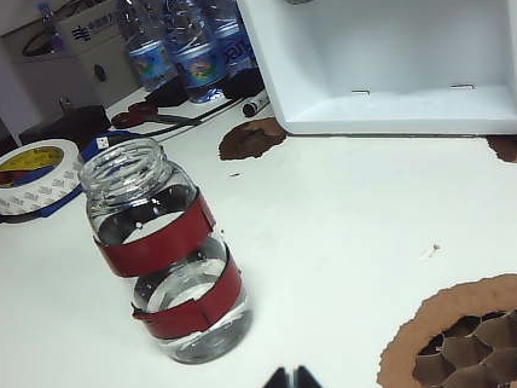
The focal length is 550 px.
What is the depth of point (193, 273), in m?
0.302
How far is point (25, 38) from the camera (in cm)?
220.0
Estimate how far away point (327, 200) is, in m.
0.438
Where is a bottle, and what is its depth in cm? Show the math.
Position in the image: (192, 45)
Endpoints: (166, 44), (208, 26)
Apparent size = sqrt((208 - 166)^2 + (44 - 26)^2) = 46 px
Actual size: about 6.0 cm
Depth = focal length * actual size / apparent size = 550 * 6.0 / 46 = 71.7 cm
